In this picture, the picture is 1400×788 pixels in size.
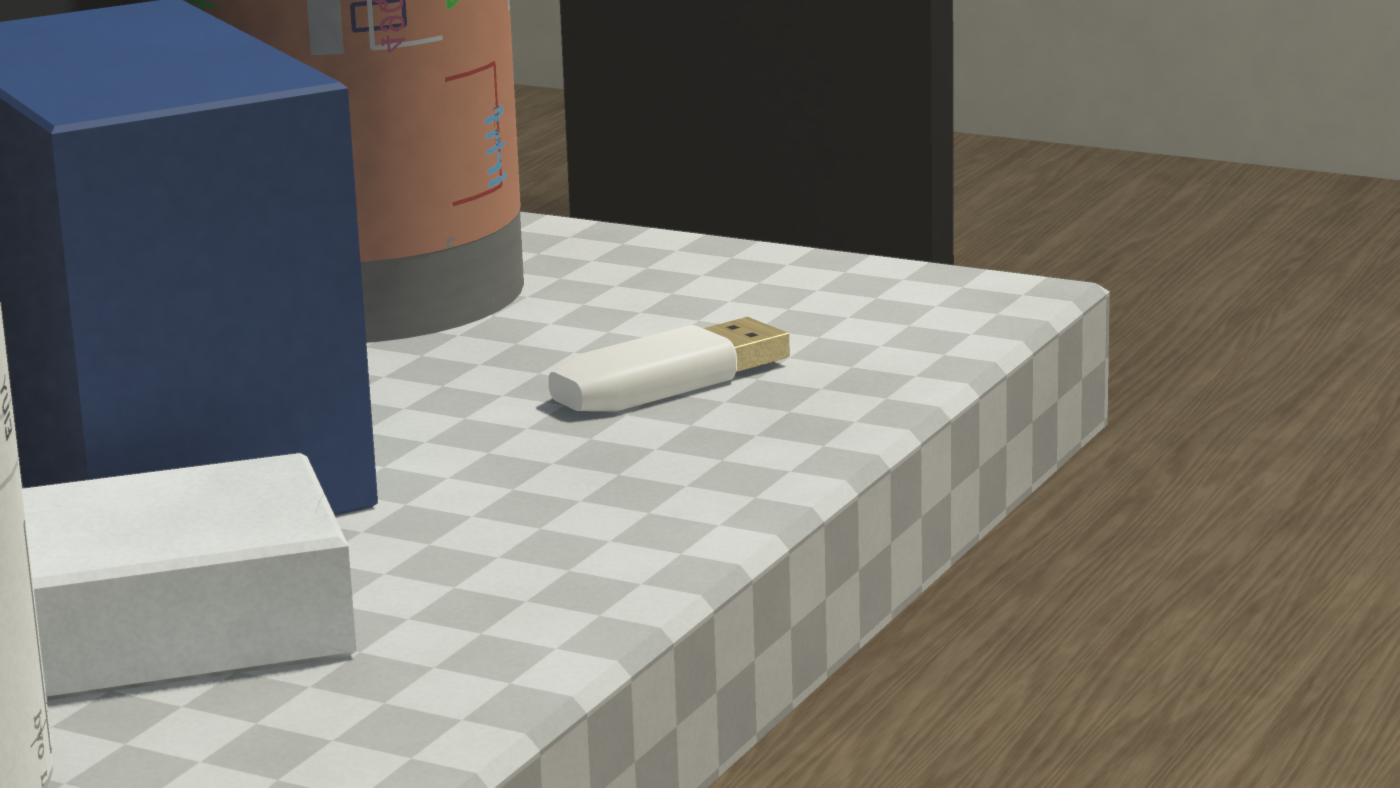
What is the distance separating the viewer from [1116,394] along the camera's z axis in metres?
2.862

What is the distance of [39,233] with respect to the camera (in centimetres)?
42.7

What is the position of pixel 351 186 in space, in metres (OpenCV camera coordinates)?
(-0.051, -0.030, 0.436)

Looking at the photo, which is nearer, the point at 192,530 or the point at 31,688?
the point at 31,688

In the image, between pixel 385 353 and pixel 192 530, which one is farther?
pixel 385 353

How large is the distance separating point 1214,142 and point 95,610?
332.4cm

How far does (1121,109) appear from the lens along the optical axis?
3.668 metres

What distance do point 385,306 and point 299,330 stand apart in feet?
0.288

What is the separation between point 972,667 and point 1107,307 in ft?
5.809

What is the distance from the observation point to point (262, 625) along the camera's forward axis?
1.303 ft

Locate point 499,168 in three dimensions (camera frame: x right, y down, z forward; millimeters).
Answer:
(-36, -40, 536)

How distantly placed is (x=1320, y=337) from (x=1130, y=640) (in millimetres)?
765

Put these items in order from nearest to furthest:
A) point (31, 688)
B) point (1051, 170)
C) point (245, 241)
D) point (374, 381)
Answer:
point (31, 688) < point (245, 241) < point (374, 381) < point (1051, 170)

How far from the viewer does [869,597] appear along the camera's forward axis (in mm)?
468

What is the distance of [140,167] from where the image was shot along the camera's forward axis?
0.419 m

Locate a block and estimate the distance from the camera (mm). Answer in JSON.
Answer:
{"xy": [178, 252], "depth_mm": 426}

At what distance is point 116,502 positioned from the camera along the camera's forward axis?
41.1 centimetres

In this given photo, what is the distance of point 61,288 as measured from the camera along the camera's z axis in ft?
1.386
